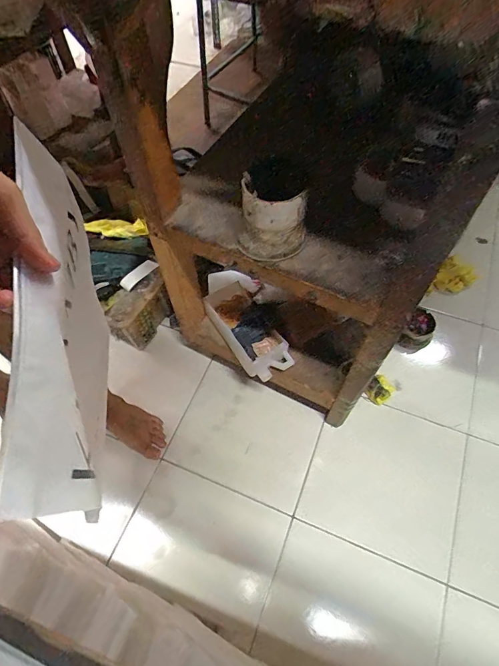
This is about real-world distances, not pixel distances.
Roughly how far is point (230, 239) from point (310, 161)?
0.146 metres

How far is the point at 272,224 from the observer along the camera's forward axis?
0.485 metres

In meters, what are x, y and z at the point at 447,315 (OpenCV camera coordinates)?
(0.527, -0.047, 1.030)

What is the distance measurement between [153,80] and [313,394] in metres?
0.595

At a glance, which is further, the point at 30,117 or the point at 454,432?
the point at 30,117

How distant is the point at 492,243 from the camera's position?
1058 millimetres

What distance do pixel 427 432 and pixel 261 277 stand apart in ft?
1.805

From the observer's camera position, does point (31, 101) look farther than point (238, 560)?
Yes

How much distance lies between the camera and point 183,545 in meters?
0.755

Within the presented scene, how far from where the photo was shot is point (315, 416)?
2.794 feet

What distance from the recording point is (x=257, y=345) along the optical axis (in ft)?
2.636

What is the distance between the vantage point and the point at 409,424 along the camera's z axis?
2.773 ft

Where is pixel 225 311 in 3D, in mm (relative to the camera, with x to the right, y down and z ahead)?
(-52, -47, 835)

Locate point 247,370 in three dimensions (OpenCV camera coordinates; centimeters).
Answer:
(-0.3, 7.4, 77.1)

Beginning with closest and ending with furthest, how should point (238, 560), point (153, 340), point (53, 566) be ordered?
point (53, 566) < point (238, 560) < point (153, 340)

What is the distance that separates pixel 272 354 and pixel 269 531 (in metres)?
0.349

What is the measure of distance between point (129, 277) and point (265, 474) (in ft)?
1.728

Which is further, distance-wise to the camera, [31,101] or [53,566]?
[31,101]

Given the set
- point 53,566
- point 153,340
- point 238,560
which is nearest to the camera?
point 53,566

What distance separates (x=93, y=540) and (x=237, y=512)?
293 millimetres

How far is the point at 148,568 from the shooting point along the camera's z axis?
74.3 cm

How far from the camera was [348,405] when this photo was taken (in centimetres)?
73.5

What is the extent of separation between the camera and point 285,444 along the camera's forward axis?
2.696ft
